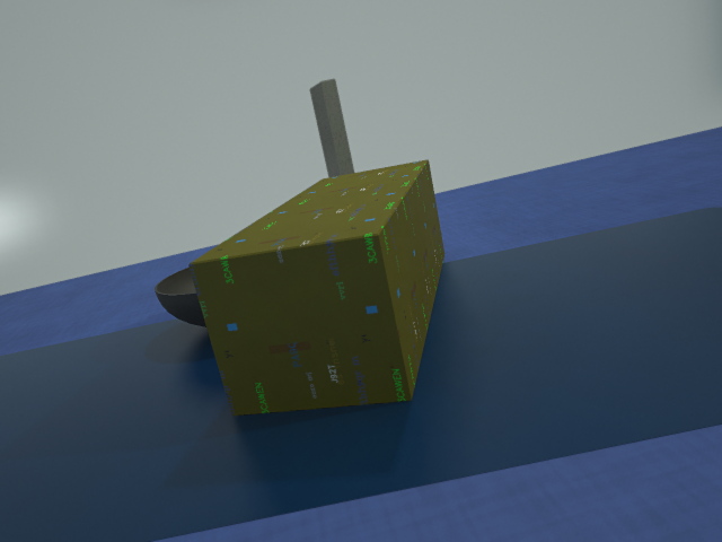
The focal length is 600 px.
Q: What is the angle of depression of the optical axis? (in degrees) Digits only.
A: 15
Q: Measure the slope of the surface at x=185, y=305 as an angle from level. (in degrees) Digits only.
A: 78
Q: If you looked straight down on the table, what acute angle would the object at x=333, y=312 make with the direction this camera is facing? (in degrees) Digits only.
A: 15
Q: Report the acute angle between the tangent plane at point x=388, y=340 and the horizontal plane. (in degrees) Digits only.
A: 90
